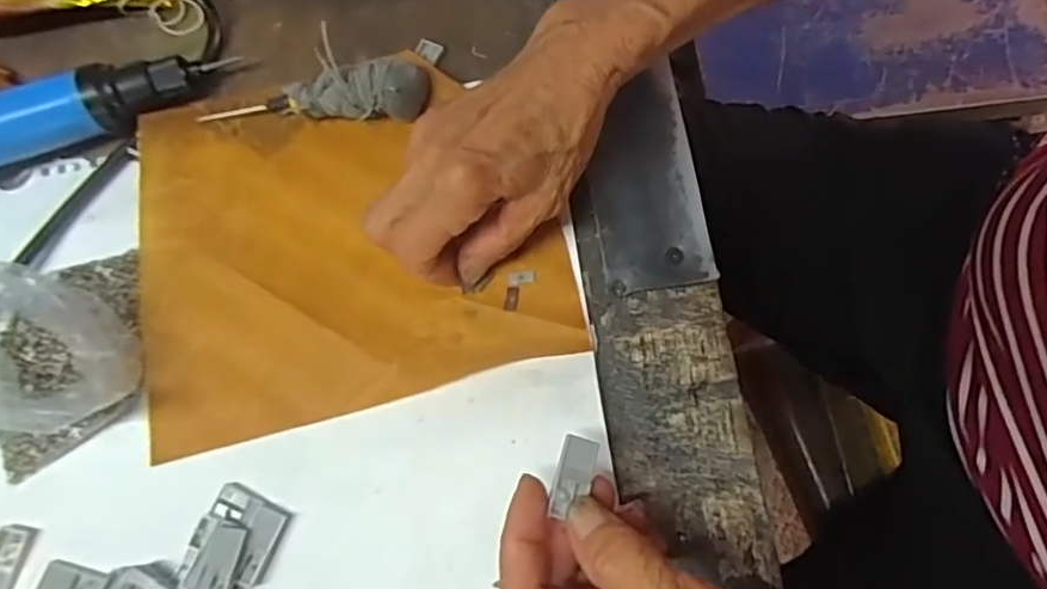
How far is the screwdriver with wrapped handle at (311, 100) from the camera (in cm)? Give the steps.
Edge pixels: (199, 116), (422, 114)
Physical size ≈ 11.3 cm
Size in the image = √((422 − 199)² + (116 − 114)²) = 223 px
Focal length ≈ 690 px
Depth = focal length × physical size ÷ size in the image = 690 × 11.3 ÷ 223 = 35.0 cm
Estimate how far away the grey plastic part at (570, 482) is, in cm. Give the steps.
Edge pixels: (586, 437), (561, 520)
Physical size ≈ 3.1 cm
Size in the image = √((586 − 561)² + (520 − 437)²) = 87 px
Depth = focal length × physical size ÷ size in the image = 690 × 3.1 ÷ 87 = 24.6 cm
